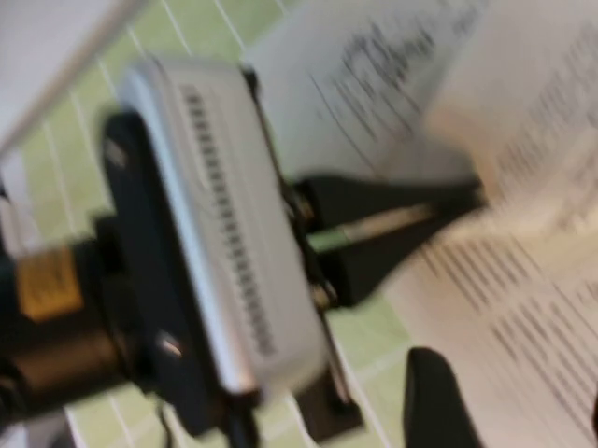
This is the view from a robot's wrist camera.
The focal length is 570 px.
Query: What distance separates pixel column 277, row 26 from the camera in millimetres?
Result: 404 millimeters
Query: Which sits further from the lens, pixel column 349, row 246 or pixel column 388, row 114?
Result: Pixel column 388, row 114
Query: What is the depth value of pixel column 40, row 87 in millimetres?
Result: 566 millimeters
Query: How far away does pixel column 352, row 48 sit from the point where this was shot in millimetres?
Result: 328 millimeters
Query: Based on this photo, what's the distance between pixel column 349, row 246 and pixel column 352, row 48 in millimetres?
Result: 181 millimeters
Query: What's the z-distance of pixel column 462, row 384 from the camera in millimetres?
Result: 255 millimeters
